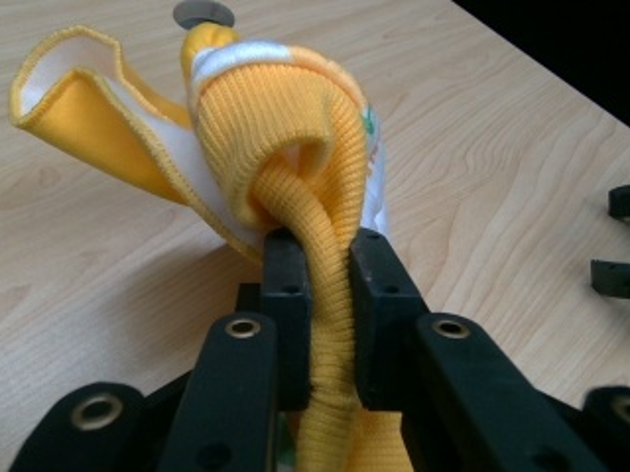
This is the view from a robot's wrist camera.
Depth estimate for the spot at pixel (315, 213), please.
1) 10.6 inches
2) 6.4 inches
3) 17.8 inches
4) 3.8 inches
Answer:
4)
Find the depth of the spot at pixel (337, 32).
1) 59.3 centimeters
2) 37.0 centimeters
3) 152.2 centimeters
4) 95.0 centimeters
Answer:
2)
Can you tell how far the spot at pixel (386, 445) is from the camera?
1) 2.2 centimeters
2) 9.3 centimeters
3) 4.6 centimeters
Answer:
2)
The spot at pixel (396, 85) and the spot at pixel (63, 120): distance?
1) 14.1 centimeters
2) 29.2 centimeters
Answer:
2)
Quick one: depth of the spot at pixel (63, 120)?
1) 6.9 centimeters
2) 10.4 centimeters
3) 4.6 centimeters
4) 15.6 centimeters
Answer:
2)
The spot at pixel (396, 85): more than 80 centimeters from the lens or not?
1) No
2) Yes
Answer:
1)
